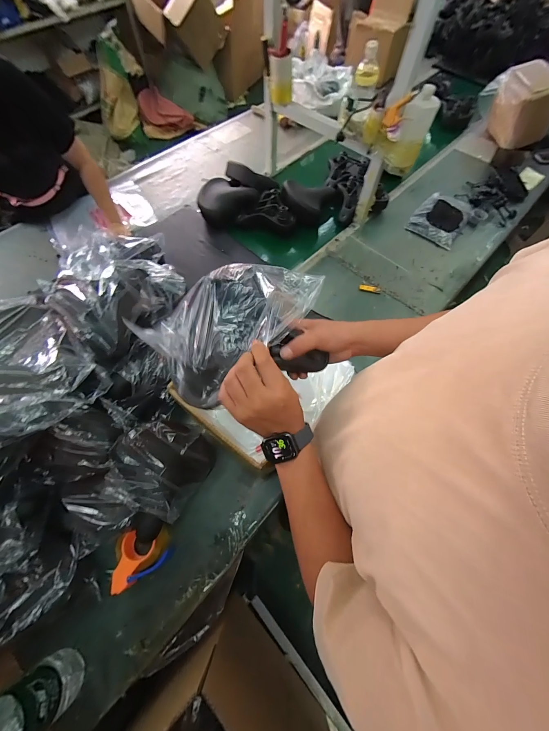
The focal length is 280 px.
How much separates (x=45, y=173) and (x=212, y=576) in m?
1.39

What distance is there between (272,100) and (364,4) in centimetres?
143.7

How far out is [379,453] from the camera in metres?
0.26

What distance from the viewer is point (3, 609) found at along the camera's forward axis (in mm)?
532

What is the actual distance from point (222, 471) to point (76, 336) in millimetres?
489

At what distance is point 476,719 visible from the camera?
0.465 ft

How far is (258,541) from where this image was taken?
4.208 ft

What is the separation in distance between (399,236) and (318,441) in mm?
1116

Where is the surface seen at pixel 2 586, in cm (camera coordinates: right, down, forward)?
(-54.1, 44.1, 55.2)

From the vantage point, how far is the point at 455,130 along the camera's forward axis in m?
1.55

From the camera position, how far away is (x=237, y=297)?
428mm

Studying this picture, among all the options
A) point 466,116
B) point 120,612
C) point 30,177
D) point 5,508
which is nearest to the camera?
point 5,508

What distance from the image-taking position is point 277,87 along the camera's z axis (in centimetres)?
105.2

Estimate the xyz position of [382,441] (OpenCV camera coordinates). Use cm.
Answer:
(10.1, 7.1, 25.8)

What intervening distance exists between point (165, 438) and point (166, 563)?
31.9 centimetres

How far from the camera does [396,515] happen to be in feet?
0.70

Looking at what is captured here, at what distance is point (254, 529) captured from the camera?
73.4 cm

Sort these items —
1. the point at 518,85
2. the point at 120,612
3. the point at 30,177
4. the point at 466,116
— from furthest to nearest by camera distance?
1. the point at 466,116
2. the point at 518,85
3. the point at 30,177
4. the point at 120,612

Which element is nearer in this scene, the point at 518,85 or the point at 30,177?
the point at 30,177

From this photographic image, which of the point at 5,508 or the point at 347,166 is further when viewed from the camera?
the point at 347,166

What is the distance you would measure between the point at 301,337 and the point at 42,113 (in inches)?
44.92

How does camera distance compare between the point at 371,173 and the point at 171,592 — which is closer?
the point at 171,592

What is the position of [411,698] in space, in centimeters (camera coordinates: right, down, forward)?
(9.0, 21.8, 18.2)
